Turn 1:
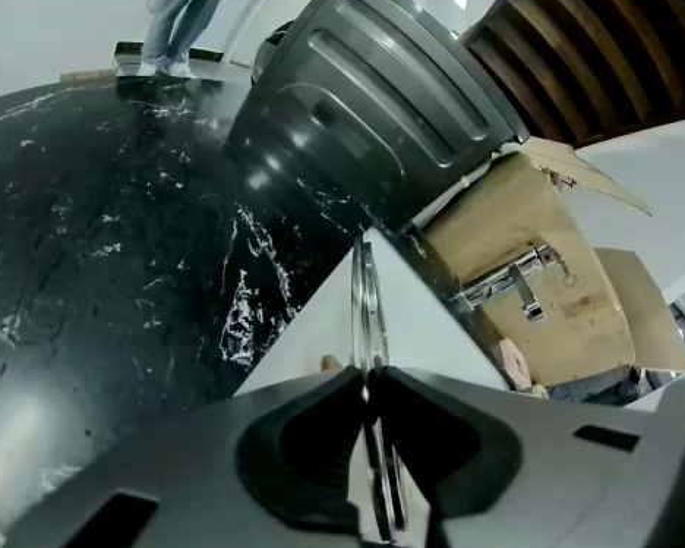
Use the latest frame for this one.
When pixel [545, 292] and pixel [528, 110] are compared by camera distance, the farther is pixel [528, 110].
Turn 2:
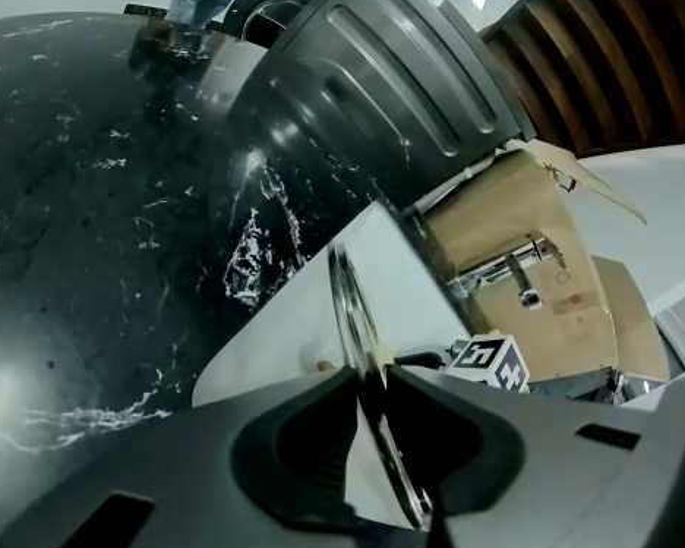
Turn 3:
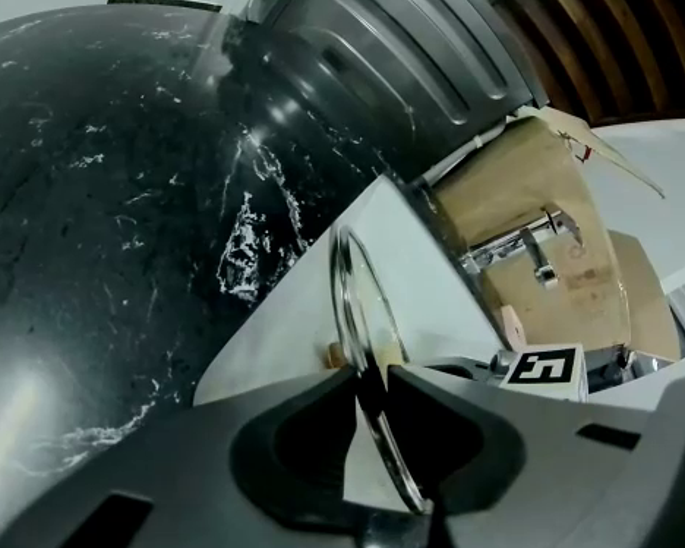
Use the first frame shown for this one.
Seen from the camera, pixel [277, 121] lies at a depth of 0.26 m.
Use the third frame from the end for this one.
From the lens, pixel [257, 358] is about 0.11 m away.
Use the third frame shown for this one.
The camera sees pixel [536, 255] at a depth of 0.23 m.
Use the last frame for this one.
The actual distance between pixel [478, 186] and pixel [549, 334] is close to 0.41 m.
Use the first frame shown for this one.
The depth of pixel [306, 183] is 0.23 m.
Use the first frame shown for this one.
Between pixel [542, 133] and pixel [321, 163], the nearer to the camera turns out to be pixel [321, 163].
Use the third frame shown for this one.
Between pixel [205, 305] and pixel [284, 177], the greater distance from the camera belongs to pixel [284, 177].
